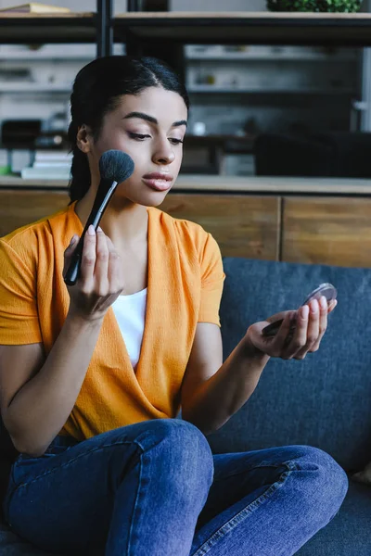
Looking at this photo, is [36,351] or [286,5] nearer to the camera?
[36,351]

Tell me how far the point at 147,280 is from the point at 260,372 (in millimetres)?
251

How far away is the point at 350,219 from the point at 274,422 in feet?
1.66

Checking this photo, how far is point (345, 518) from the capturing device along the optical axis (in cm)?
120

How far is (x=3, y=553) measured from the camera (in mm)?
1053

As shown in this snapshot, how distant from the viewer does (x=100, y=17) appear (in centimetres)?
163

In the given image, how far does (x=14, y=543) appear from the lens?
3.56ft

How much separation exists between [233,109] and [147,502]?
606 centimetres

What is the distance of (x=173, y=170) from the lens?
1088 mm

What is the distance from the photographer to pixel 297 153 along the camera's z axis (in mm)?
2549

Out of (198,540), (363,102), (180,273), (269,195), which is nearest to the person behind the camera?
(198,540)

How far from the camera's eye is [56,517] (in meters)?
1.02

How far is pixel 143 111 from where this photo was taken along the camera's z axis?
108cm

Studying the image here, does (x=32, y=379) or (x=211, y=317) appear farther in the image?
(x=211, y=317)

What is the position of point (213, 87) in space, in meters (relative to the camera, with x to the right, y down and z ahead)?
(0.26, -1.73, 6.38)

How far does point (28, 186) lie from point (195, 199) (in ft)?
1.34

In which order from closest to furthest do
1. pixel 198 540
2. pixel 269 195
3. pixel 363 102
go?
pixel 198 540
pixel 269 195
pixel 363 102

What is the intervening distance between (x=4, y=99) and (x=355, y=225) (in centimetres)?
606

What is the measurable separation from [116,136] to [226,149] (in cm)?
491

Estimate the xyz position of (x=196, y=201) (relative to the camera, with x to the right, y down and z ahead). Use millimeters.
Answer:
(25, -178, 1637)

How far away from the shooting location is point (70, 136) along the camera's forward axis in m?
1.19

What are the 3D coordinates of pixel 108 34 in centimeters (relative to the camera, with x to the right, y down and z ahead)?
(-18, -57, 165)

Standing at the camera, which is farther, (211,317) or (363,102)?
(363,102)
